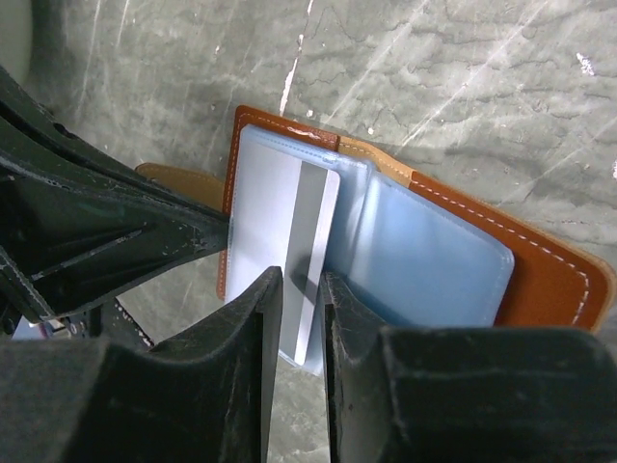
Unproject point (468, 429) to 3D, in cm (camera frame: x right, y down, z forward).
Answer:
(1.2, 1.5, 2.9)

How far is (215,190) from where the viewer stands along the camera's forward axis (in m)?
0.192

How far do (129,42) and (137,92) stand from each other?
2.8cm

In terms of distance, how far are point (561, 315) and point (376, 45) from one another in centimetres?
10.2

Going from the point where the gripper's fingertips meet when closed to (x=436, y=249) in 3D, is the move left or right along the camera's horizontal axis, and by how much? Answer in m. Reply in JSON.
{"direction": "right", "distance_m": 0.041}

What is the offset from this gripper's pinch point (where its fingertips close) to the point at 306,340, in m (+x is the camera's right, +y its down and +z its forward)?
(-0.001, 0.030, 0.009)

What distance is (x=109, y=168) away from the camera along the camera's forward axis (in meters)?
0.153

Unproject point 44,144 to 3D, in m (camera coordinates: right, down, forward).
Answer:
(-0.100, -0.031, 0.138)

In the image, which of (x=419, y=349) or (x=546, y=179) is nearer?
(x=419, y=349)

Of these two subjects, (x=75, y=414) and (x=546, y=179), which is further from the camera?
(x=546, y=179)

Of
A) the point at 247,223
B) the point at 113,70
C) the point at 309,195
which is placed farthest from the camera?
the point at 113,70

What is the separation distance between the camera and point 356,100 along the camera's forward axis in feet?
0.452

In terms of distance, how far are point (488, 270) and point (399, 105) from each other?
0.061 meters

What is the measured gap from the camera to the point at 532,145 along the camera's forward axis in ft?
0.349

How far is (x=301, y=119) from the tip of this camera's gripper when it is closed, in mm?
62

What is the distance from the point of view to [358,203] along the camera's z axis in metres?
0.133

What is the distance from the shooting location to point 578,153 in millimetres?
100

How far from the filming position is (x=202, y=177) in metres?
0.194

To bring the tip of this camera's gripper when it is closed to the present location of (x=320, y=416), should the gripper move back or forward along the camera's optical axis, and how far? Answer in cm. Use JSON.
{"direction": "forward", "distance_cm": 3.2}

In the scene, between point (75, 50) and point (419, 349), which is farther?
point (75, 50)

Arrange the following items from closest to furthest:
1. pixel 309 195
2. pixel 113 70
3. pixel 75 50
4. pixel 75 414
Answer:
pixel 75 414
pixel 309 195
pixel 113 70
pixel 75 50

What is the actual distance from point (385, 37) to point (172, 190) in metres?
0.103

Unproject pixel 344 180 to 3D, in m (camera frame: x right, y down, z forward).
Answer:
(0.010, -0.017, 0.135)

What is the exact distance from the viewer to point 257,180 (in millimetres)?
162

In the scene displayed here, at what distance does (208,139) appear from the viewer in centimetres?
19.3

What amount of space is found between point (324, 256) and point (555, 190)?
0.077 m
